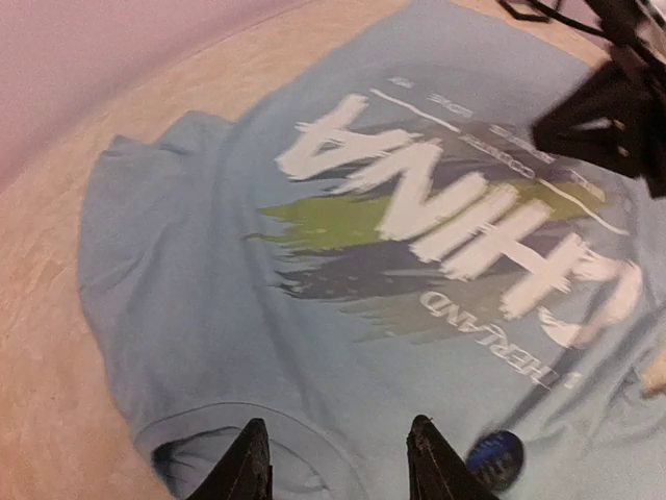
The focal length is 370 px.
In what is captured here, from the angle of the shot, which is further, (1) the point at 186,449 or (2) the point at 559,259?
(2) the point at 559,259

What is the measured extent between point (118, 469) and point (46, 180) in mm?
334

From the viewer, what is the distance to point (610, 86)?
0.13 meters

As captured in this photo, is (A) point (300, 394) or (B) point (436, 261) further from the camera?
(B) point (436, 261)

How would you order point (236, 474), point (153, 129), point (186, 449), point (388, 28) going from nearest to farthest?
point (236, 474) → point (186, 449) → point (153, 129) → point (388, 28)

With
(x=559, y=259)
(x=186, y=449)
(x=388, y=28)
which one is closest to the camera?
(x=186, y=449)

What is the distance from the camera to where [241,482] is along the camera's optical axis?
0.215 ft

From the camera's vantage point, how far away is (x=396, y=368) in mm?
227

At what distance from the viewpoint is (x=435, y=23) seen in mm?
408

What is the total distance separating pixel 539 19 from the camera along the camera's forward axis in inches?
16.62

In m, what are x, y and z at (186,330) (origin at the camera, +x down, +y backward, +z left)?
(0.057, -0.246, 0.106)

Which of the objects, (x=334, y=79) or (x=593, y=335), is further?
(x=334, y=79)

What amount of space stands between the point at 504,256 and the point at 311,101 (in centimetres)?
23.2

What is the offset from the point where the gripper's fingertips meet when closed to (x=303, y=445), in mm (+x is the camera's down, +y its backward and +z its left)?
(70, -112, 20)

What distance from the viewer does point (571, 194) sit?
27.6cm

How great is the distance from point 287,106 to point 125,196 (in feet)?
0.59

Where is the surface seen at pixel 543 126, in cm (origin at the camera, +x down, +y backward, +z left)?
(-7.1, -18.0, -12.1)

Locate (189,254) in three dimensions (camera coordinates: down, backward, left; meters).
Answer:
(0.003, -0.275, 0.113)

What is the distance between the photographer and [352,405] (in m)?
0.22

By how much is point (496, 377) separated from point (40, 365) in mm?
367

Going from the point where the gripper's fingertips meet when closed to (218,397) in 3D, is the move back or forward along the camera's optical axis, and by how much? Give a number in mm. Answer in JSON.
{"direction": "forward", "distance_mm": 129}

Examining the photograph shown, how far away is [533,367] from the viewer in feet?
0.71

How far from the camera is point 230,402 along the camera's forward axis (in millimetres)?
221

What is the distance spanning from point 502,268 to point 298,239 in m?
0.15

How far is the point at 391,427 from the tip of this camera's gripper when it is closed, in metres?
0.13

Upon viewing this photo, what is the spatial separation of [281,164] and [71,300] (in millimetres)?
226

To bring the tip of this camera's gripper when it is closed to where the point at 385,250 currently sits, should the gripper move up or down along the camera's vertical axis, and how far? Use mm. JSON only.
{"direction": "up", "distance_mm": 51}
